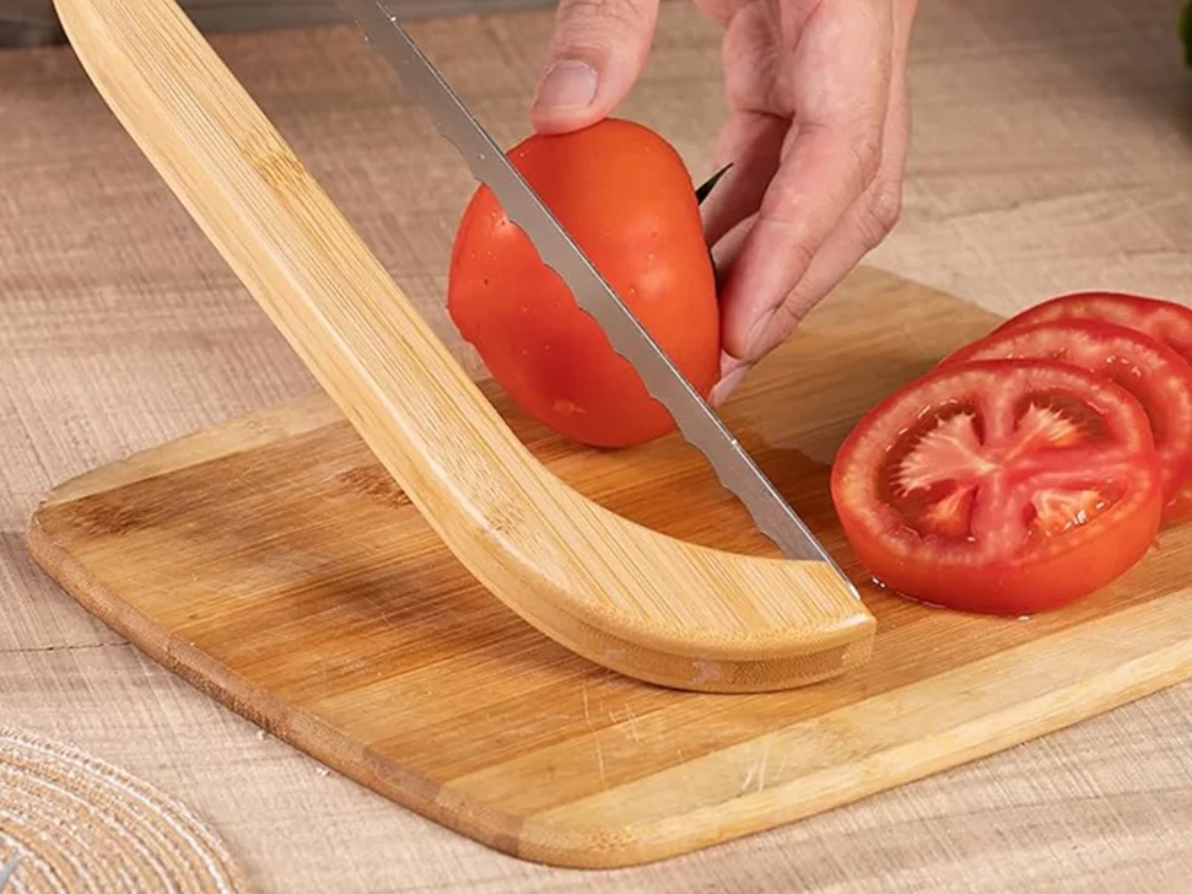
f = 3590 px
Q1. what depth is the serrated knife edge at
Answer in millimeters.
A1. 780

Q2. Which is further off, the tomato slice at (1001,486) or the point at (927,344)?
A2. point at (927,344)

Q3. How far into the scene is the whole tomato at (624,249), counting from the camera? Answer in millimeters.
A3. 793

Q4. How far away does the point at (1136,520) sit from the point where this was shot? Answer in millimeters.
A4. 752

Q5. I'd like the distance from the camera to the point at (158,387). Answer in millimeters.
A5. 852

